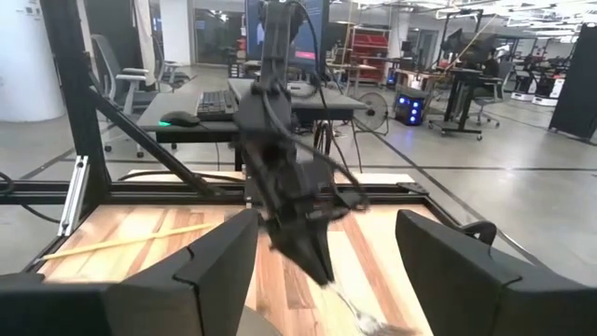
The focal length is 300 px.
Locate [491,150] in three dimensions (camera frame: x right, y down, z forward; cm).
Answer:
(248.4, -24.5, 388.7)

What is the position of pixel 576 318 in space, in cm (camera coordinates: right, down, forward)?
(4.1, 2.2, 4.4)

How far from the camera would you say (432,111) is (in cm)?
499.3

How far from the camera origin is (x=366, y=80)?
5023mm

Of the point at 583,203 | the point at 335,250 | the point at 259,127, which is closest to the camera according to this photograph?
the point at 259,127

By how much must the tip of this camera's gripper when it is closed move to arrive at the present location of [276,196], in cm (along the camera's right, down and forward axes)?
(-3.7, 1.3, 24.3)

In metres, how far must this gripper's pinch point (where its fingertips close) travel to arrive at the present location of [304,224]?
0.238

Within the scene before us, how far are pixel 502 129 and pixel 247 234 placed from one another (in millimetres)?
5908

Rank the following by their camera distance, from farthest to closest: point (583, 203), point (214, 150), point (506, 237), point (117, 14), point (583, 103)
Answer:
point (583, 103) → point (117, 14) → point (583, 203) → point (506, 237) → point (214, 150)

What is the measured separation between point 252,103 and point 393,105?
4.997 metres

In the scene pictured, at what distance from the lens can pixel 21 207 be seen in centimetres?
61.2

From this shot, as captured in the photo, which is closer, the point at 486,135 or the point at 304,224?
the point at 304,224

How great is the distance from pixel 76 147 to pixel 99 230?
17.0 centimetres

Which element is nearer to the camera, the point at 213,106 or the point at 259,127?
the point at 259,127

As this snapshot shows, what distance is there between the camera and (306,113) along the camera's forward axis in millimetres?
1064

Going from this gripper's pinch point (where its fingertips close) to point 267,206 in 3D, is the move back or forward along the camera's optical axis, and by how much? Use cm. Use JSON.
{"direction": "forward", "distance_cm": 25.0}

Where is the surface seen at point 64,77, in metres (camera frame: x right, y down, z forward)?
(-0.415, -0.162, 0.528)

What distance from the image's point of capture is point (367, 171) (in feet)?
9.694

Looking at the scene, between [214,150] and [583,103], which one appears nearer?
[214,150]

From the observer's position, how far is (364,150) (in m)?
3.504

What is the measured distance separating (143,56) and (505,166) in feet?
14.777

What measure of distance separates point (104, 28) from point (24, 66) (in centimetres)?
97.6

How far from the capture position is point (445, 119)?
15.081 ft

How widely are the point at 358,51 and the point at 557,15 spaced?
125.81 inches

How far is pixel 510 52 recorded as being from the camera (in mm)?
4981

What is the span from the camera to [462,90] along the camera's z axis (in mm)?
4293

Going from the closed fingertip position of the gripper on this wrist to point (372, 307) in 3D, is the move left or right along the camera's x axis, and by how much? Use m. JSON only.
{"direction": "right", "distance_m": 0.093}
